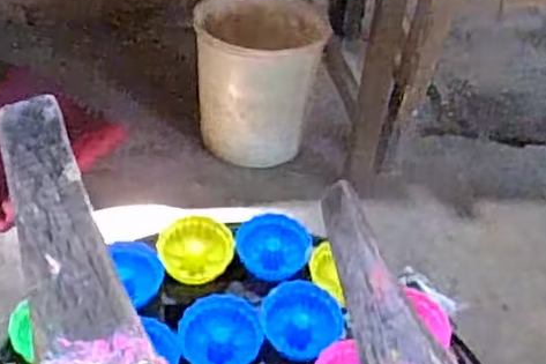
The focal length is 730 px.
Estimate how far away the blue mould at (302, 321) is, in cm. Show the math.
Endpoints: (274, 287), (324, 350)
Actual span ≈ 6.2 cm
Span in the image = sqrt((324 - 274)^2 + (350 - 287)^2) = 80 px
Depth = focal length * actual span / span in the image = 730 * 6.2 / 80 = 56.6 cm
